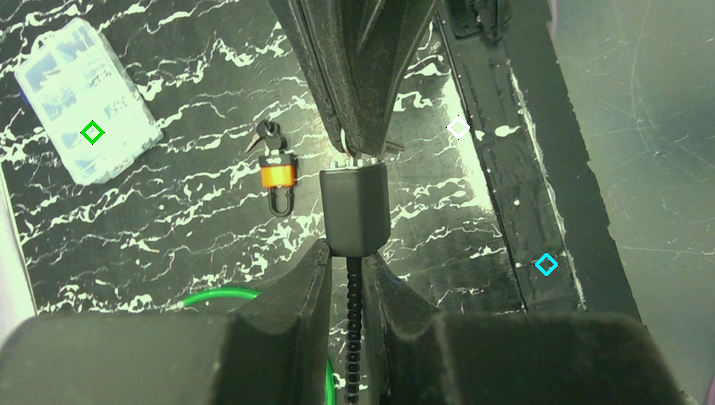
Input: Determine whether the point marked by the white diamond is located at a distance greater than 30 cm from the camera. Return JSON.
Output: {"estimate": true}
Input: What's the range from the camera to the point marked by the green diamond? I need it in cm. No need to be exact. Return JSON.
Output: {"estimate_cm": 50}
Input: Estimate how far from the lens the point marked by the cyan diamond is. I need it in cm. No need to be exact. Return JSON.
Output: {"estimate_cm": 45}
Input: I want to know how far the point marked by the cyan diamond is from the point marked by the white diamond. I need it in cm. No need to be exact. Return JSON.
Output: {"estimate_cm": 20}
